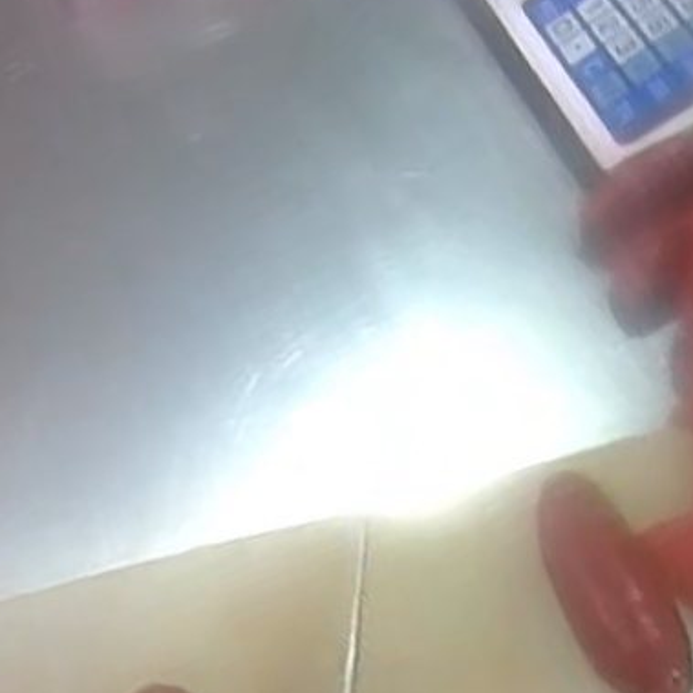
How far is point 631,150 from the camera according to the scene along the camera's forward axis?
538 mm

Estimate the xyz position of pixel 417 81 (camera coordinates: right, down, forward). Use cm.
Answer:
(4.5, -16.8, 71.6)

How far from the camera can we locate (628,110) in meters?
0.555

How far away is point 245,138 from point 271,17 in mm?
80

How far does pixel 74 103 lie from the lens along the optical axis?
71.5cm

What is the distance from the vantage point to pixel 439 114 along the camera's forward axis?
722mm

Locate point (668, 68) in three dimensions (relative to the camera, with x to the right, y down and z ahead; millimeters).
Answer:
(155, -135, 552)

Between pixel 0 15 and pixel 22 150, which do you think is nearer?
pixel 0 15

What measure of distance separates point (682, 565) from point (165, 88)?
0.438m

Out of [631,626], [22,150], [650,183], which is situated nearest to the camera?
[631,626]

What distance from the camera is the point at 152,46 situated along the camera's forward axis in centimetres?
68.5

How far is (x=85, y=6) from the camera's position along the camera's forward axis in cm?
66.8

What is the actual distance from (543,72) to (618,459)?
0.807 ft

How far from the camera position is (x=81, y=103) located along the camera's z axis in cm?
71.4

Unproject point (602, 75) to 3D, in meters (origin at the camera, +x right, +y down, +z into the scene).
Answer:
(0.127, -0.136, 0.570)

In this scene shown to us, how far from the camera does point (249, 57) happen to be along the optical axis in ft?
2.302

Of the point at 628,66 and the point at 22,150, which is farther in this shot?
the point at 22,150

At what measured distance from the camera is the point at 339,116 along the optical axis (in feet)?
2.380

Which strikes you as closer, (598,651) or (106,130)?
(598,651)

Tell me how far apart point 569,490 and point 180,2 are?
40.3 cm

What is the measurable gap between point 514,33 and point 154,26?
21.8 centimetres

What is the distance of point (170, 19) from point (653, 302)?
0.342 metres

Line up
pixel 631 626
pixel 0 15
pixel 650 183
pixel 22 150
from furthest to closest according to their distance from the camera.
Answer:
pixel 22 150 > pixel 0 15 > pixel 650 183 > pixel 631 626
